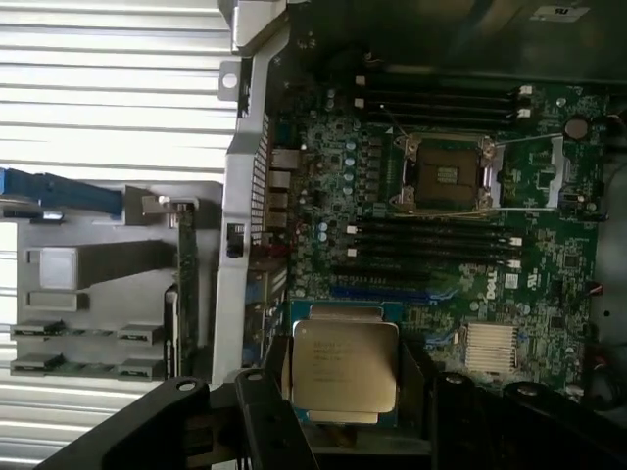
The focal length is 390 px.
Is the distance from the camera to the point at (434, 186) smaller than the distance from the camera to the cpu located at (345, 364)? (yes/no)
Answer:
no
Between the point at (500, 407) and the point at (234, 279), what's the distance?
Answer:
157 mm
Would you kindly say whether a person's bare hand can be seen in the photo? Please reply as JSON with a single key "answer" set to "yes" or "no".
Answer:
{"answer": "no"}
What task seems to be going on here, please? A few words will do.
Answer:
Installing a processor on a motherboard
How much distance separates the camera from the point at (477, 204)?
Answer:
359 mm
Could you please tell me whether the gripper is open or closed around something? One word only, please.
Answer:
Closed
